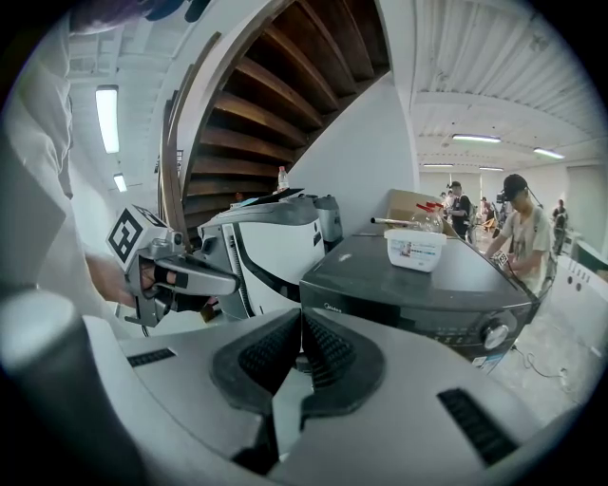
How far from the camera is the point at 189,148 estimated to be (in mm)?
774

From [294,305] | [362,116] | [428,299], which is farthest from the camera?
[362,116]

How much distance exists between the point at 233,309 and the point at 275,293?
1.227 feet

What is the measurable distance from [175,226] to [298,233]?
1.227 meters

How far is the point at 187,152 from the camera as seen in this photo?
2.637 feet

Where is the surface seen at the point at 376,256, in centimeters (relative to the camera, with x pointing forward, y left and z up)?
(46.6, -25.0, -5.6)

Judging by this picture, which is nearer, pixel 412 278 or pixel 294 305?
pixel 412 278

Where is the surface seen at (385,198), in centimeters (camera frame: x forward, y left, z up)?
(142.5, -88.6, 46.1)

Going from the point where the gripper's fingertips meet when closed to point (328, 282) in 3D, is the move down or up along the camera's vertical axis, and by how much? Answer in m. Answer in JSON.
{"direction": "down", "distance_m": 0.055}

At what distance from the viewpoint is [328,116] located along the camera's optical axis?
1338 mm

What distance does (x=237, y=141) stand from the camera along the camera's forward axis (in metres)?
1.027

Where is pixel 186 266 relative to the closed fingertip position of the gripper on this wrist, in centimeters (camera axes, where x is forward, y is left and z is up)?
(4.0, 13.9, 2.1)

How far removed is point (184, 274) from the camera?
0.136 metres

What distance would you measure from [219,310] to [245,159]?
1.731 m

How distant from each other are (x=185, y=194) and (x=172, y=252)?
134.6 centimetres

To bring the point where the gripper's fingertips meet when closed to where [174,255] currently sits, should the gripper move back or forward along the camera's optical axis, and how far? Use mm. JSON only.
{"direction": "forward", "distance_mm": 61}

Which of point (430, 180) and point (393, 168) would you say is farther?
point (430, 180)

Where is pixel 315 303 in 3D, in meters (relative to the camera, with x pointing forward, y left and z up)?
(0.360, -0.029, -0.166)

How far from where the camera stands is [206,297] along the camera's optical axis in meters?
0.179

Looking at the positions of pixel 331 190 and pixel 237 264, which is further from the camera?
pixel 331 190

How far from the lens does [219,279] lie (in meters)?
0.158

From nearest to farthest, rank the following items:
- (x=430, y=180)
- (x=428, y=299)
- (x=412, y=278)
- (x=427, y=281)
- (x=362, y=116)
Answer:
(x=428, y=299), (x=427, y=281), (x=412, y=278), (x=362, y=116), (x=430, y=180)

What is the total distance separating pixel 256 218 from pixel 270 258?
0.180 meters

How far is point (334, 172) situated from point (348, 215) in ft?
1.755

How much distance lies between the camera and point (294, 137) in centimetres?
135.2

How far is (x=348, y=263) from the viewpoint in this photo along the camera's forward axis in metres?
0.450

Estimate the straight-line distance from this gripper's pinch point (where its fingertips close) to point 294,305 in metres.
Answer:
0.584
